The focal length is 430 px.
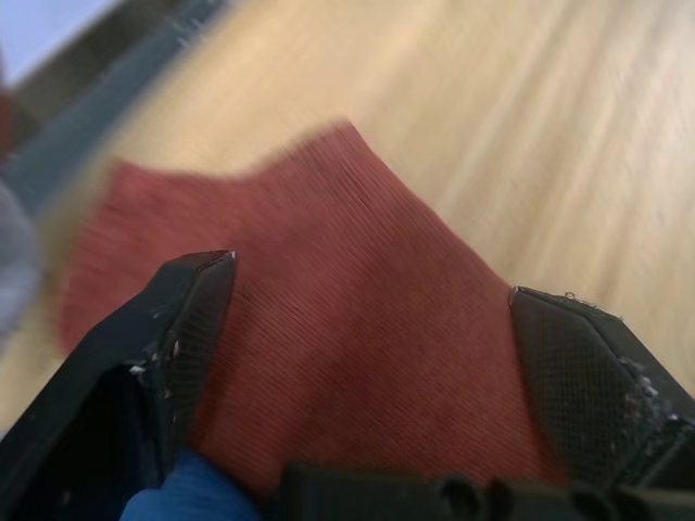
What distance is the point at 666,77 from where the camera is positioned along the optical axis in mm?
151

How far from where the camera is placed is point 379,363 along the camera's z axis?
95mm

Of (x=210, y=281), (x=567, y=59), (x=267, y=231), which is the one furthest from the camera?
(x=567, y=59)

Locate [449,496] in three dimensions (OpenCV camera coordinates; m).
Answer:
(0.013, 0.031, 0.055)

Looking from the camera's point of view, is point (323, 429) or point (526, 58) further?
point (526, 58)

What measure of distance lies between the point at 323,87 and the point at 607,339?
12.7cm

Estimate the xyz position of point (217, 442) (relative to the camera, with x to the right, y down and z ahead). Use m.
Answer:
(-0.028, 0.039, 0.090)

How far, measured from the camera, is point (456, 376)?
95mm

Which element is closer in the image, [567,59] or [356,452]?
[356,452]

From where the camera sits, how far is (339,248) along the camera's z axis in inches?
4.16

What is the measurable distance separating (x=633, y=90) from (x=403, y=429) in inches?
5.69

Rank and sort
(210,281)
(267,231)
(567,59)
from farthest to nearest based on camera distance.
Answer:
(567,59) → (267,231) → (210,281)

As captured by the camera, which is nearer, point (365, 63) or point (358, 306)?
point (358, 306)

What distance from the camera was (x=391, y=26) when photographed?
0.170m

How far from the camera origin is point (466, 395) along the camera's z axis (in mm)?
93

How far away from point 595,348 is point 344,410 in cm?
5.0

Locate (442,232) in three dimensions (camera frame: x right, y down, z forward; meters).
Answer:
(0.026, -0.007, 0.116)

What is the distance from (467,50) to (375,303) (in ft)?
0.386

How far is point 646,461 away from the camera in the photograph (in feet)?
0.204

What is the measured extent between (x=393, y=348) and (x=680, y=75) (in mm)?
150

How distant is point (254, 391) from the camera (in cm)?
9.2

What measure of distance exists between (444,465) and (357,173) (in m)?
0.078

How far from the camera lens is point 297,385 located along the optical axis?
0.302 feet
